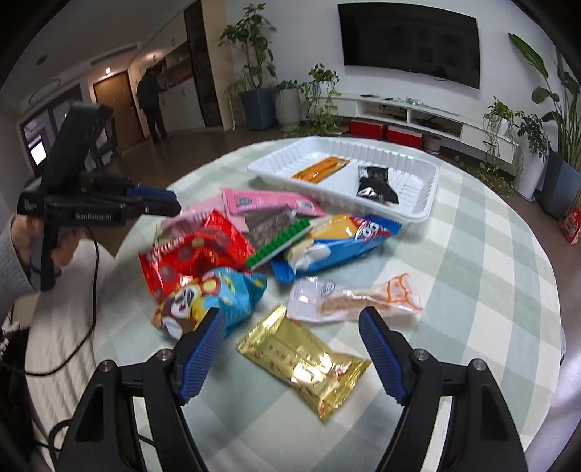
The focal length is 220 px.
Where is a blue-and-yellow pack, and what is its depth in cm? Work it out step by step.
Position in the image: (341, 238)
Edge pixels: (325, 220), (343, 262)
Size in the image = sqrt((343 - 325)^2 + (262 - 220)^2) = 46 px
Physical size: about 4.4 cm
Distance = focal length * physical size / size in the image = 220 * 4.4 / 46 = 21.0 cm
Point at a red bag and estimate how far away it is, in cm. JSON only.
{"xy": [170, 266], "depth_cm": 19.0}
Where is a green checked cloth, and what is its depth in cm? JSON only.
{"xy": [481, 271], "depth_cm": 17.8}
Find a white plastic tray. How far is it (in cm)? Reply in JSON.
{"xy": [414, 177], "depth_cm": 33.1}
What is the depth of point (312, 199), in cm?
29.3
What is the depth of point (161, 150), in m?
2.796
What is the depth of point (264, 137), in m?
2.164
